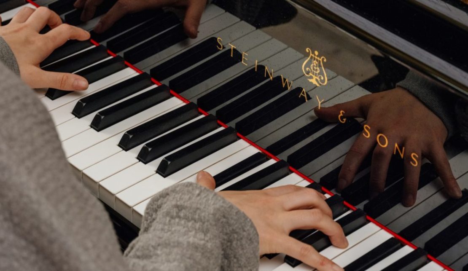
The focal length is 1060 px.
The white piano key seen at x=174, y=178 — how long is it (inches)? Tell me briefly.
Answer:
Somewhere around 5.3 inches.
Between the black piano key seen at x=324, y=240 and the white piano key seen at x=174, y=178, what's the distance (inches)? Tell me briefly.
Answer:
Just about 6.1 inches.
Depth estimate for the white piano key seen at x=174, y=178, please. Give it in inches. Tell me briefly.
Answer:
Approximately 39.0 inches.
